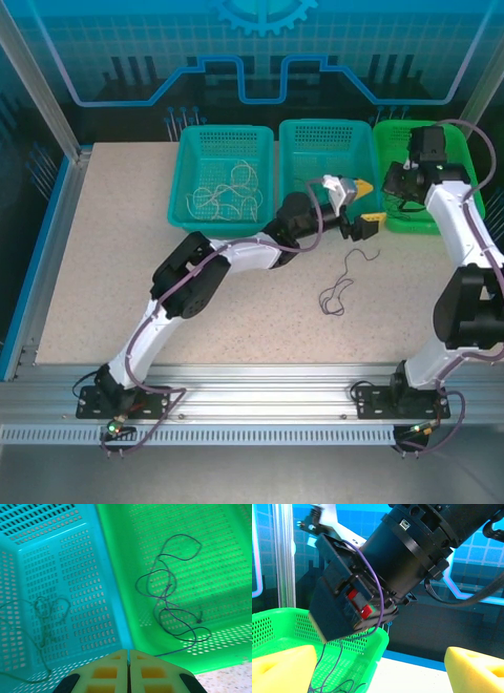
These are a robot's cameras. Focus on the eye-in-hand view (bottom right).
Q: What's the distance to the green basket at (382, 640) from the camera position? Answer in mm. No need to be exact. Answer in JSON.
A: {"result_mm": 372}
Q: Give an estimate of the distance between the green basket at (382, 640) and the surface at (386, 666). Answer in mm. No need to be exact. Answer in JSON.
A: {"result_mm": 96}
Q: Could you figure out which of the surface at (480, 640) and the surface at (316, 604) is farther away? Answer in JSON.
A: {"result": "surface at (480, 640)"}
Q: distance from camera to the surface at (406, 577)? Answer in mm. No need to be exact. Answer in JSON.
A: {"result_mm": 109}
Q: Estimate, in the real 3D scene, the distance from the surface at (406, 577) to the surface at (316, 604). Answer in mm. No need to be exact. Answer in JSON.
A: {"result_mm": 80}
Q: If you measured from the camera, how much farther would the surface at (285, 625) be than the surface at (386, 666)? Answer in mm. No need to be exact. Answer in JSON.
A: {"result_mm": 63}
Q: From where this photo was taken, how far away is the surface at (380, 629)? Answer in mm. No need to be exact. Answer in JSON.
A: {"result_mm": 415}
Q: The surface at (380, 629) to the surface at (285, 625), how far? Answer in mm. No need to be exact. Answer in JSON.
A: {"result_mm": 304}
